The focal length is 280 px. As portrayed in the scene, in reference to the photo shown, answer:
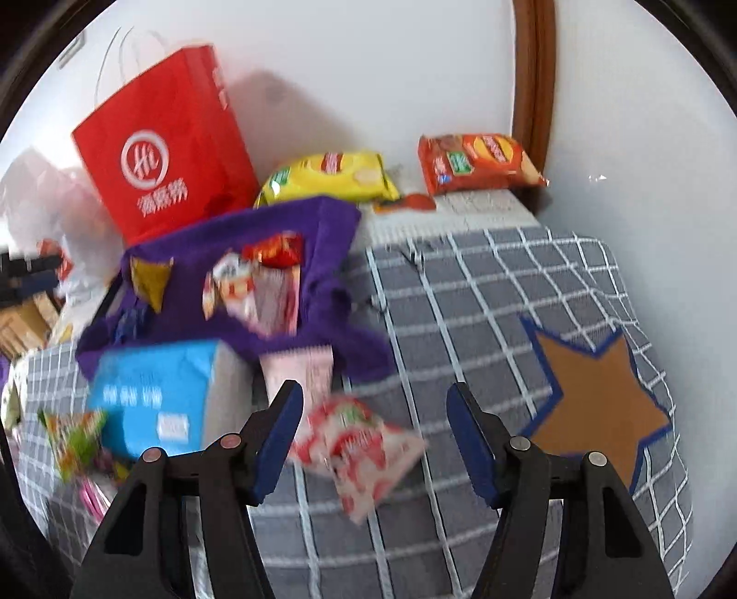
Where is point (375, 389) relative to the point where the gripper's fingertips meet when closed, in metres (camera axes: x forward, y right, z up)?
(0.065, 0.000, -0.016)

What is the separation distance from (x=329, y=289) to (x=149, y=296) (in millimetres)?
234

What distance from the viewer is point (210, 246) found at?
1.054 ft

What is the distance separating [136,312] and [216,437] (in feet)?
0.73

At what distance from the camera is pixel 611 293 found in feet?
0.80

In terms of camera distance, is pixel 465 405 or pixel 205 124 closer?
pixel 465 405

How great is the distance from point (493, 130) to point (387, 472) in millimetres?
534

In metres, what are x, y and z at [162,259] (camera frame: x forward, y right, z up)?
(0.323, -0.307, 0.079)

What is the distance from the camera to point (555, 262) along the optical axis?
0.839ft

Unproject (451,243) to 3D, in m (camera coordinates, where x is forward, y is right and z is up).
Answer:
(0.275, 0.078, 0.071)

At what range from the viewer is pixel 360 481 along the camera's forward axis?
0.15m

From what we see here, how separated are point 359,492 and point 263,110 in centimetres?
48.9

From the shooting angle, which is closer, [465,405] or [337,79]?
[465,405]

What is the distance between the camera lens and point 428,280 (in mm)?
251

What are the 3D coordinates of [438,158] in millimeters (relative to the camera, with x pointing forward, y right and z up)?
(352, 91, 219)

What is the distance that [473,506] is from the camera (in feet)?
0.44

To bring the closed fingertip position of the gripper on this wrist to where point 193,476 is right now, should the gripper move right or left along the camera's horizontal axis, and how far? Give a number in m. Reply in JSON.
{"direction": "left", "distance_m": 0.053}

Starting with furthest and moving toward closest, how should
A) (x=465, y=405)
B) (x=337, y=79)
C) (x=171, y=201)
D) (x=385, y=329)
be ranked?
1. (x=337, y=79)
2. (x=171, y=201)
3. (x=385, y=329)
4. (x=465, y=405)

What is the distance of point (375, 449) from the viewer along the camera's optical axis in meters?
0.15

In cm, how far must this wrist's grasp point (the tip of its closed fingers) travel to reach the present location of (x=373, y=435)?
4.7

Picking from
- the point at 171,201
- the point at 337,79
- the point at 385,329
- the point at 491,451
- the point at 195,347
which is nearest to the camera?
the point at 491,451

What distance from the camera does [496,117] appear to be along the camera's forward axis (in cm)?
38.1

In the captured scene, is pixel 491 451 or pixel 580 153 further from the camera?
pixel 580 153

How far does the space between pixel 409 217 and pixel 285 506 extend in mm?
316

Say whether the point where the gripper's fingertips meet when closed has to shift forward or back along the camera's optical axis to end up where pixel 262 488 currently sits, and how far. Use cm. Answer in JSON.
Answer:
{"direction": "back", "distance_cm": 6.5}

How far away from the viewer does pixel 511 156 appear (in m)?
0.34

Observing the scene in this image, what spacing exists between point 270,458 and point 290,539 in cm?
11.7
